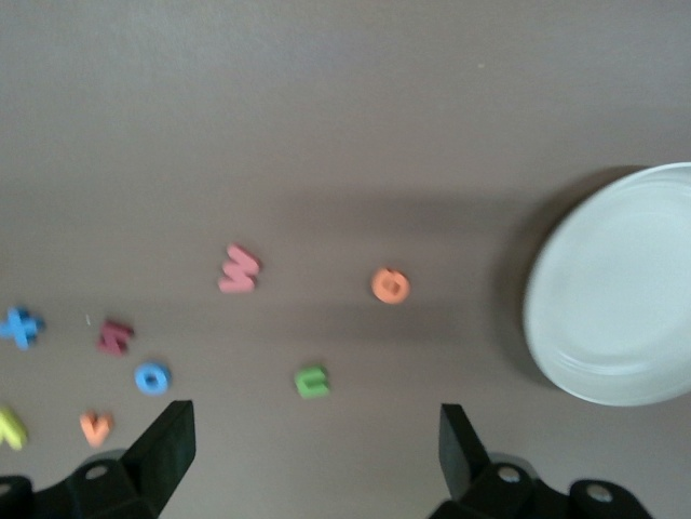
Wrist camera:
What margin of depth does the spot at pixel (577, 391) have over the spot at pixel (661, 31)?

6.1 centimetres

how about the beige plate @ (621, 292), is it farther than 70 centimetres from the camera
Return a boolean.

false

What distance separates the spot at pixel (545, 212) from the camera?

31.2 centimetres

